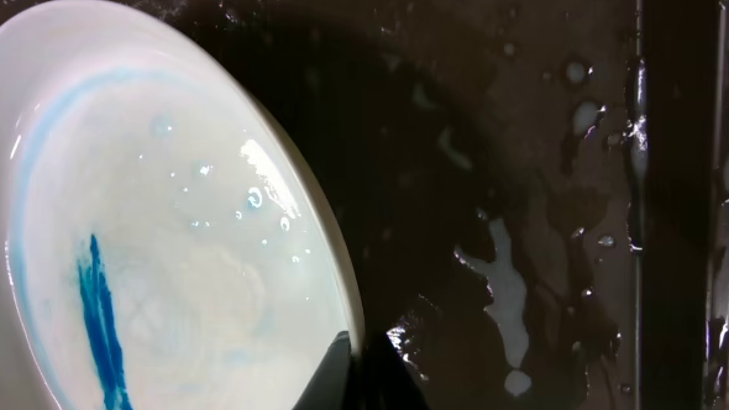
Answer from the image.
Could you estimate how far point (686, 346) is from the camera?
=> Maybe 11 centimeters.
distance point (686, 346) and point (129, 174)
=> Just about 17 centimeters.
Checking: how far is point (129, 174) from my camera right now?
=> Maybe 12 centimeters.
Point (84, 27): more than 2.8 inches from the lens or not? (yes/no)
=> yes
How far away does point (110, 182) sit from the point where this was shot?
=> Roughly 12 centimeters.
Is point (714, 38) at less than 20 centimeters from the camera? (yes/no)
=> yes
